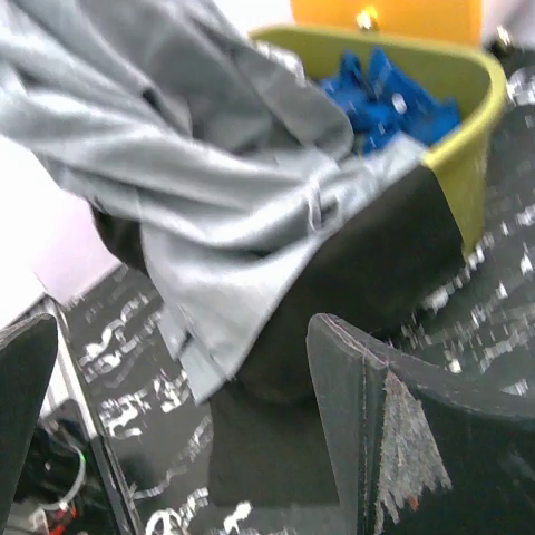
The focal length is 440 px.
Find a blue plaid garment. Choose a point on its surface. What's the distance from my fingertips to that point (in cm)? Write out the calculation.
Where the fingertips would meet: at (182, 321), depth ≈ 14.9 cm
Blue plaid garment: at (385, 105), depth ≈ 42.0 cm
Forward = object depth − fingertip depth = 42.0 − 14.9 = 27.1 cm
Right of the fingertips ≈ 18.1 cm
Down from the fingertips ≈ -17.7 cm
Distance = √(forward² + right² + down²) = √(27.1² + 18.1² + (-17.7)²) = 37.1 cm
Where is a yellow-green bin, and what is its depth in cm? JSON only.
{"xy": [466, 75], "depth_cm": 33.8}
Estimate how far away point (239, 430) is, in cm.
41.2
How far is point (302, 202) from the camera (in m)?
0.278
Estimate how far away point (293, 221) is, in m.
0.280
